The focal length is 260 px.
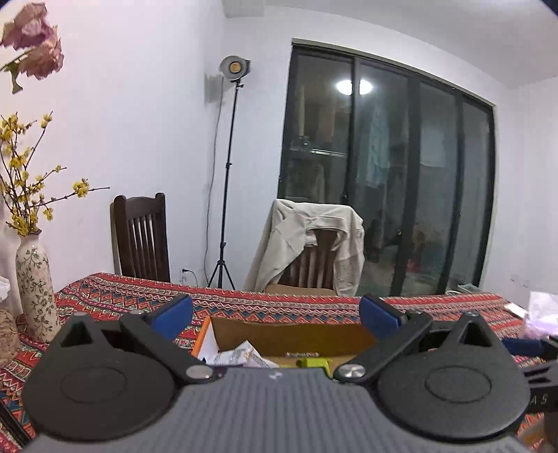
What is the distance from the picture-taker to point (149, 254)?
3.197 feet

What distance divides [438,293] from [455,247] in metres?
0.498

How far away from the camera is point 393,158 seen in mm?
2085

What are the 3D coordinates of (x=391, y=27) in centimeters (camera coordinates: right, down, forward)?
(107.0, -193.1, 168.9)

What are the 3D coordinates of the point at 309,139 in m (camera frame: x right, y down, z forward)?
(0.274, -0.777, 2.063)

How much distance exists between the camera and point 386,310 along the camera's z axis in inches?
4.26

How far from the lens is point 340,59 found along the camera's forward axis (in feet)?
6.156

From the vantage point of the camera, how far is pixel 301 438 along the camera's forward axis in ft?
0.126

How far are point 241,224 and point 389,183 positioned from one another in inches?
52.56

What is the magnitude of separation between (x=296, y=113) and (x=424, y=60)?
141.0 cm

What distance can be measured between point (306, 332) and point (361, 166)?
6.420ft

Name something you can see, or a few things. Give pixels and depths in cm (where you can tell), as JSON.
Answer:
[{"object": "white packet", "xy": [237, 355], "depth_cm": 36.5}, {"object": "floral vase", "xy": [35, 279]}]

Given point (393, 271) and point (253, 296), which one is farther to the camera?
point (393, 271)

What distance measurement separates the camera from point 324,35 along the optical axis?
1.728 meters

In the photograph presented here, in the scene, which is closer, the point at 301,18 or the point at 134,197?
the point at 134,197

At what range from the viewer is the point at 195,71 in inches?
50.71

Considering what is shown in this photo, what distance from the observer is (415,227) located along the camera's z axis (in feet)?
7.071

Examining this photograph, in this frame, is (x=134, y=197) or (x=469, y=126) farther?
(x=469, y=126)
